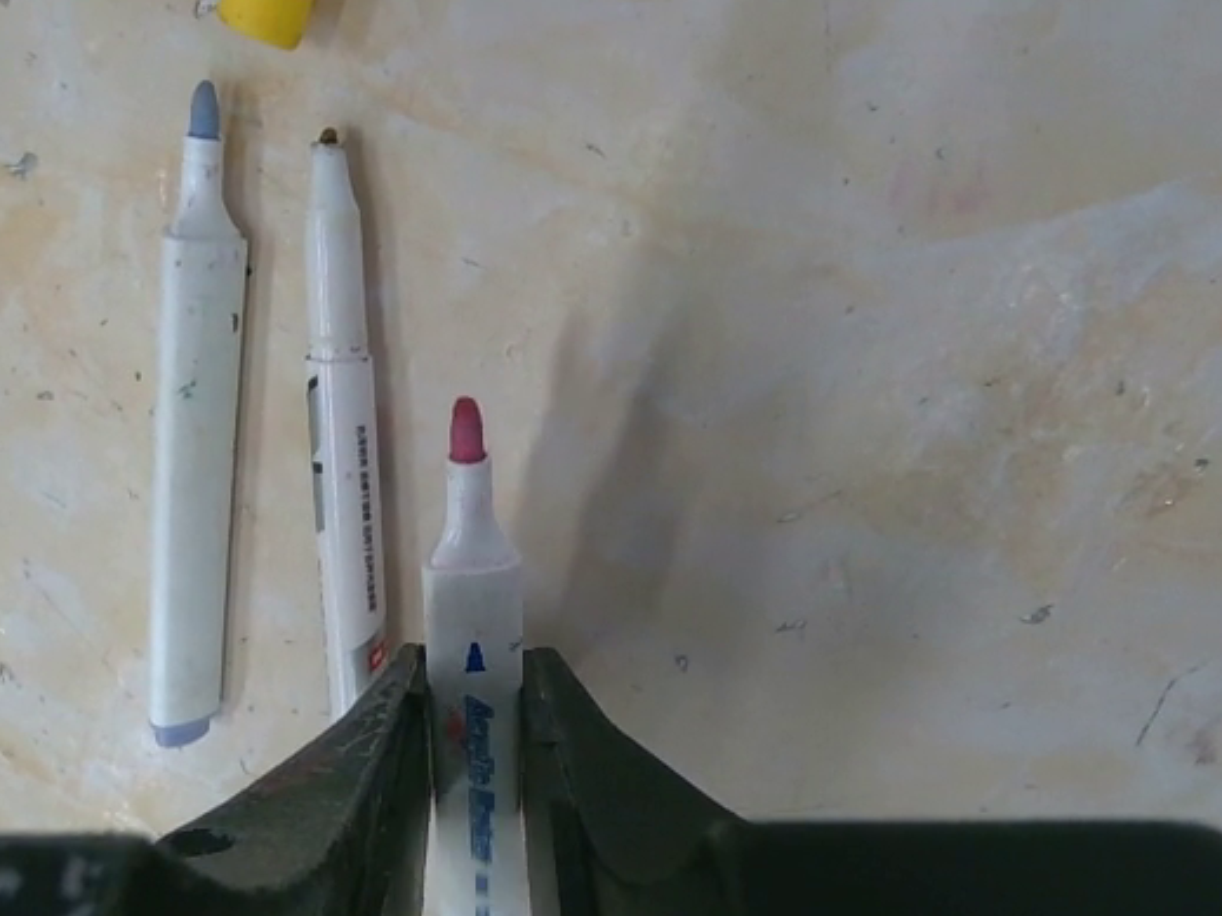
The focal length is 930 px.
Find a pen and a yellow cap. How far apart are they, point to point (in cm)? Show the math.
Pen: at (340, 366), depth ≈ 13.3 cm
Yellow cap: at (276, 17), depth ≈ 11.6 cm
Offset in the image plane ≈ 4.1 cm
Depth offset = 13.3 - 11.6 = 1.7 cm
Distance = √(offset in the image plane² + depth offset²) = √(4.1² + 1.7²) = 4.4 cm
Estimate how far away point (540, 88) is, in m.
0.120
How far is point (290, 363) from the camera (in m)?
0.145
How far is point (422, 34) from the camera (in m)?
0.121
